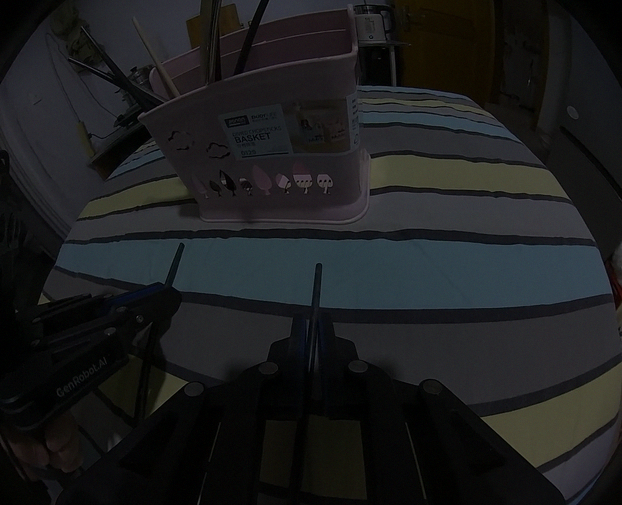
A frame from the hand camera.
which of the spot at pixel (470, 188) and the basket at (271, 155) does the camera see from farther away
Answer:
the spot at pixel (470, 188)
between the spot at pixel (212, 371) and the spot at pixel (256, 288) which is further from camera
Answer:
the spot at pixel (256, 288)
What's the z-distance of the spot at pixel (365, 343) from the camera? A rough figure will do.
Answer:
~113 mm
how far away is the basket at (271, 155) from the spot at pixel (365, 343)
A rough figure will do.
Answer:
~116 mm
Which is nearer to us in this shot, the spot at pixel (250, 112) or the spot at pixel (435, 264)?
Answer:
the spot at pixel (250, 112)
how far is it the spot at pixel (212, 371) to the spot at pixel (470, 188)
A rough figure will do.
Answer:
~223 mm
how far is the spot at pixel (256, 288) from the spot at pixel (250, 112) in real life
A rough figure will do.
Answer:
~102 mm
